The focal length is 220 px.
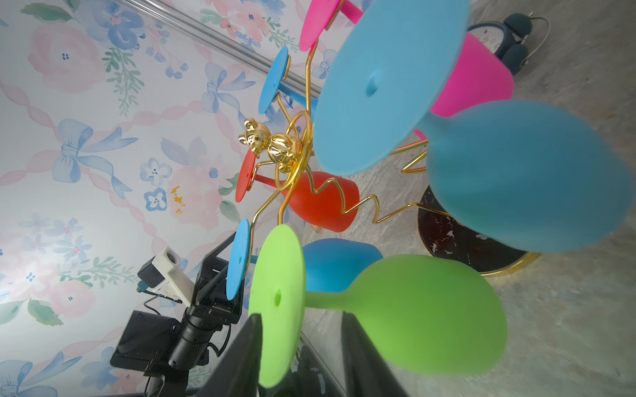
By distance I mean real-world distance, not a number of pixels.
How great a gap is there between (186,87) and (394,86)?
2.405ft

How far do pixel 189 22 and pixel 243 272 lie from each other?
73.2cm

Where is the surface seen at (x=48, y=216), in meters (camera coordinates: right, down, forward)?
(-0.595, 0.039, 0.523)

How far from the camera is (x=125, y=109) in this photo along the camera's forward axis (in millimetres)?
588

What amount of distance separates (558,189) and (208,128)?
729 millimetres

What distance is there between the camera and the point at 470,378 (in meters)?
0.281

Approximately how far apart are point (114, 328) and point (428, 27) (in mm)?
846

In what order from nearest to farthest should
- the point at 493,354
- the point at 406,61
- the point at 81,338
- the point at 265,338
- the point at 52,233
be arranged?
1. the point at 406,61
2. the point at 265,338
3. the point at 493,354
4. the point at 52,233
5. the point at 81,338

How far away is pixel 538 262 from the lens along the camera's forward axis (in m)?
0.251

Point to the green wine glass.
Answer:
(412,309)

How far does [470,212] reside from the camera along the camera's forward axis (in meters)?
0.127

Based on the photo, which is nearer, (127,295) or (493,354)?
(493,354)

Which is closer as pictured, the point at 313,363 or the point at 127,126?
the point at 313,363

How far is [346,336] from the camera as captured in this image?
0.075 metres

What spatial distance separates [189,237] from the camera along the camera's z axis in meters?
0.660

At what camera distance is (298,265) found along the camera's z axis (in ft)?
0.365

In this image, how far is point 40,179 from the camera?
51.5cm

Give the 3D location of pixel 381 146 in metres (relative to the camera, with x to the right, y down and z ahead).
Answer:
(0.027, -0.016, 0.075)

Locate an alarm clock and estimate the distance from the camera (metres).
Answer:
(499, 34), 0.294 metres
